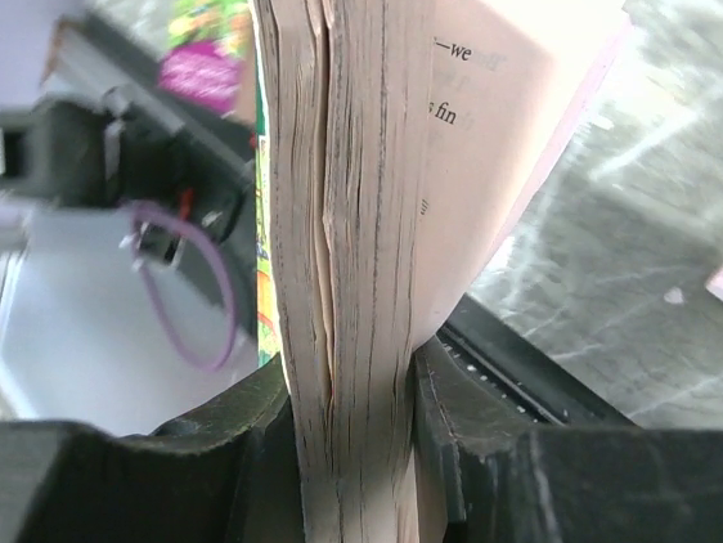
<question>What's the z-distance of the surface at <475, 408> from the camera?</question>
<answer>Approx. 8.3 cm</answer>
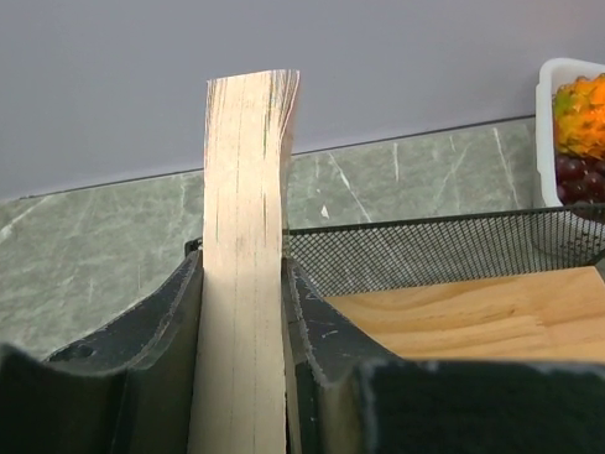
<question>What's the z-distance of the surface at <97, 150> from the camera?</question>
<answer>Approx. 53.7 cm</answer>
